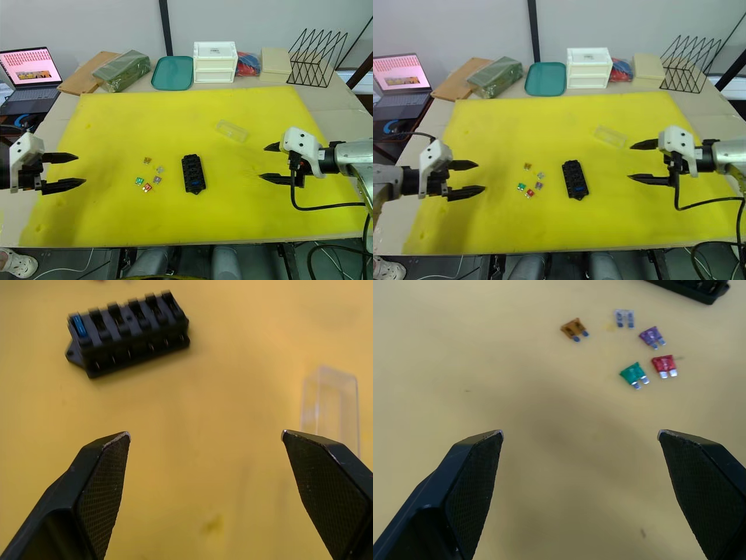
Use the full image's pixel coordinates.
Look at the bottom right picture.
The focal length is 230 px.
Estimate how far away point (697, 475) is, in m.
0.075
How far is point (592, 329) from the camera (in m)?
0.198
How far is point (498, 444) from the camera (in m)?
0.098
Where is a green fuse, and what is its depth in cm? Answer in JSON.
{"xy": [634, 374], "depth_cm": 18.1}
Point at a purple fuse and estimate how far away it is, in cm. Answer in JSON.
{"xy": [652, 337], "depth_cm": 20.0}
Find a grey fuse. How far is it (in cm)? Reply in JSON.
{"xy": [624, 318], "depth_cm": 20.9}
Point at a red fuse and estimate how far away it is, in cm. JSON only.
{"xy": [664, 364], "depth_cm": 18.8}
